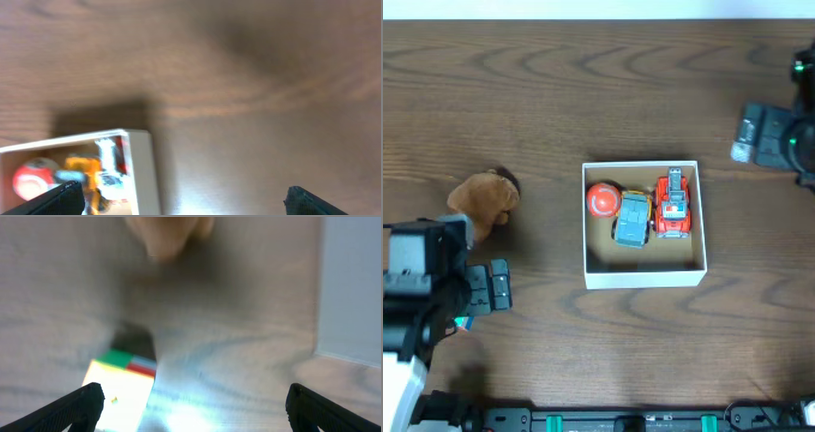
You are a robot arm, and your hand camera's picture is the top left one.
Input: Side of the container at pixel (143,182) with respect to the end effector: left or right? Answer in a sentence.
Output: The side of the gripper that the container at pixel (143,182) is on is the left.
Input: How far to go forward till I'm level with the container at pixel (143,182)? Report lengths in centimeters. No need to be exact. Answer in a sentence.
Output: In the pointing direction, the distance still to close between the jaws and the container at pixel (143,182) is 15 centimeters.
